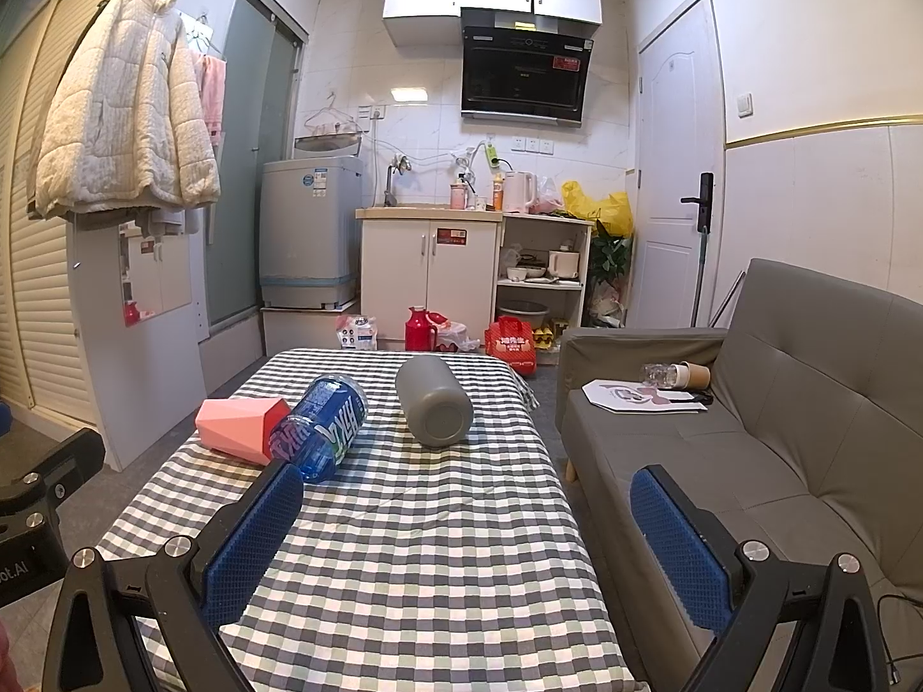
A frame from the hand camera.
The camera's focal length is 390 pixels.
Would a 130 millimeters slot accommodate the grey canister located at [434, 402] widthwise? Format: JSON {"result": true}
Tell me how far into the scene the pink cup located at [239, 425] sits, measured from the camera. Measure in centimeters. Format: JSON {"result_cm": 32.3}
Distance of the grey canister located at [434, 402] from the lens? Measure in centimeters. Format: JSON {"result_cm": 38.9}
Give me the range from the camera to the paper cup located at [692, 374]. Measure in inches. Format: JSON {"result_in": 42.1}
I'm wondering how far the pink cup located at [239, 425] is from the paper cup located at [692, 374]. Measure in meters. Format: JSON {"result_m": 1.170}
